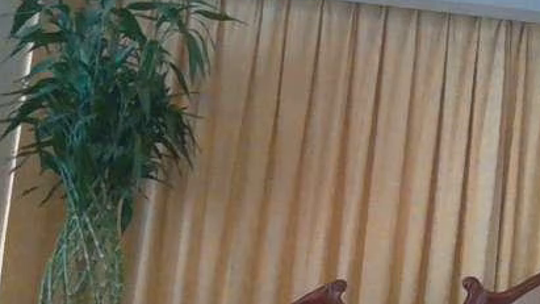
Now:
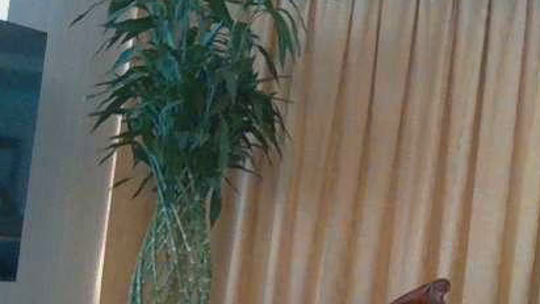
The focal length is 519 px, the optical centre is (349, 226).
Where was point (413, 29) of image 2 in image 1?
[315, 51]
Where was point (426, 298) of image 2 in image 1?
[325, 297]
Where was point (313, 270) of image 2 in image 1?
[221, 273]
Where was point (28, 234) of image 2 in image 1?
out of view
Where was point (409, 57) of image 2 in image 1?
[312, 76]
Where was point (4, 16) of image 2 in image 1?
out of view
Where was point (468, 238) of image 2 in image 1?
[364, 243]
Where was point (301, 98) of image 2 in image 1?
[210, 110]
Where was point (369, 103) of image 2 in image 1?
[275, 117]
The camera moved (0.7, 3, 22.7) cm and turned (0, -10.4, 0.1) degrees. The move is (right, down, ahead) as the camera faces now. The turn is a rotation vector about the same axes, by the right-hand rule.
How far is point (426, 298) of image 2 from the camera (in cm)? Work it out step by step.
Same point in image 1: (325, 297)
Lens distortion: small
Without the rotation = (325, 297) rotated by (0, 10.4, -0.1) degrees = (420, 298)
Disparity in x = 420 - 426 = -6 px, too small to triangulate
Estimated depth ≈ 193.8 cm
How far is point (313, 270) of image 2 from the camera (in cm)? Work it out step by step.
Same point in image 1: (221, 273)
Lens distortion: small
Without the rotation = (221, 273) rotated by (0, 10.4, -0.1) degrees = (318, 272)
Disparity in x = 318 - 313 = 5 px, too small to triangulate
Estimated depth ≈ 261.6 cm
